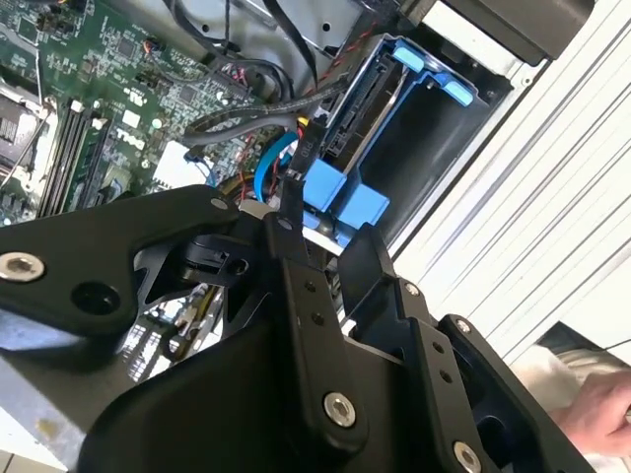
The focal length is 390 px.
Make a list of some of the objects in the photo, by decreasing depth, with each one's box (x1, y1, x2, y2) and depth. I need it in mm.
black cable: [159, 324, 180, 363]; 423 mm
black cable: [163, 0, 295, 101]; 331 mm
green circuit board: [0, 0, 278, 211]; 330 mm
black cable: [144, 43, 213, 85]; 329 mm
blue cable: [253, 132, 298, 202]; 260 mm
black cable: [182, 113, 298, 147]; 226 mm
black cable: [263, 0, 318, 89]; 221 mm
black cable: [184, 79, 348, 140]; 199 mm

